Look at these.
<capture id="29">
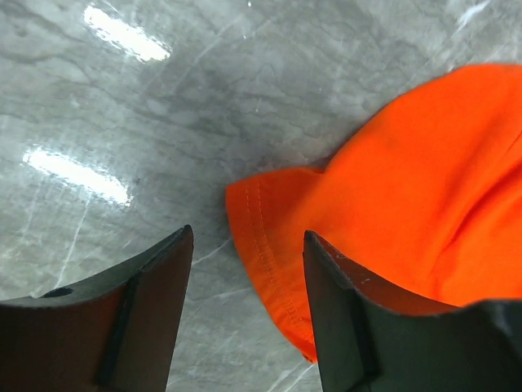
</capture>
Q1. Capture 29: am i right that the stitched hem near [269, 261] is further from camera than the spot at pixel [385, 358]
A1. yes

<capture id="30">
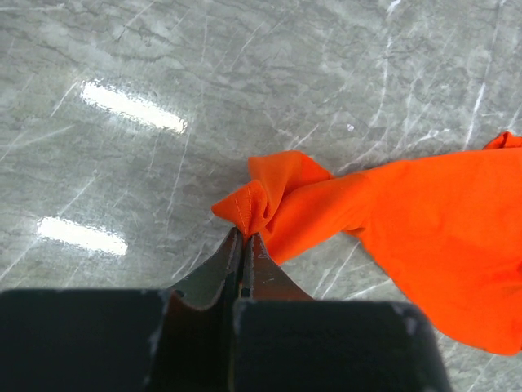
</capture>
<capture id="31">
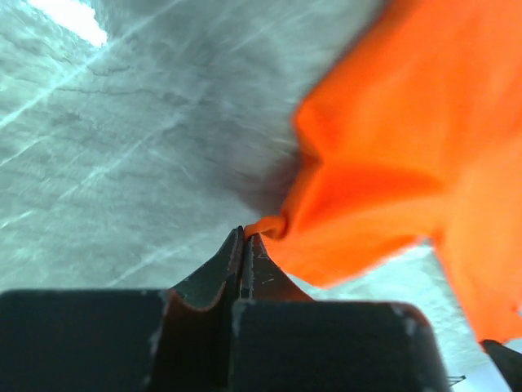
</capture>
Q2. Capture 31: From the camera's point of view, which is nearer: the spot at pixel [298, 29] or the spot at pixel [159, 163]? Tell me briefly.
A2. The spot at pixel [298, 29], I think.

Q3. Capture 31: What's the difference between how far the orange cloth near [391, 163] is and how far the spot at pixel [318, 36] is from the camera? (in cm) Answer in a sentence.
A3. That's about 5.7 centimeters.

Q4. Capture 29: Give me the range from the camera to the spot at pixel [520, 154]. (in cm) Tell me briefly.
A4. About 19.7 centimeters.

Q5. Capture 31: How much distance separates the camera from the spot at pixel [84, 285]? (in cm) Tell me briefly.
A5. Approximately 19.5 centimeters.

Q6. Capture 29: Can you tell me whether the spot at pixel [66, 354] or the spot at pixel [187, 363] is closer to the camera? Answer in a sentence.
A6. The nearer one is the spot at pixel [66, 354].

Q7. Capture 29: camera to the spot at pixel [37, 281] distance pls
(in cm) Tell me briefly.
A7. Roughly 16.9 centimeters.

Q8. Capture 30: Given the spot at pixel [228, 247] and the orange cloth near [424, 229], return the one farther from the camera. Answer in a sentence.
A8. The orange cloth near [424, 229] is the farther one.

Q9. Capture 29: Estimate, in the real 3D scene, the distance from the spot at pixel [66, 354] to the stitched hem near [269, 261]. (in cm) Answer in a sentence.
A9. It comes to 13.6 centimeters.

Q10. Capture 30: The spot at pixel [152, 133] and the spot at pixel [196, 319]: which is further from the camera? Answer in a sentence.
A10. The spot at pixel [152, 133], it's more distant.

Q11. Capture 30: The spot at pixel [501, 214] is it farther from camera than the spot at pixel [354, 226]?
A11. yes

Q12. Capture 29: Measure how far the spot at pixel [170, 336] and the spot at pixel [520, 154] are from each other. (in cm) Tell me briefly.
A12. Best guess: 22.5 centimeters.

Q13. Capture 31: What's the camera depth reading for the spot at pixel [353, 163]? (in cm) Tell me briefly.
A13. 17.5 centimeters, roughly.

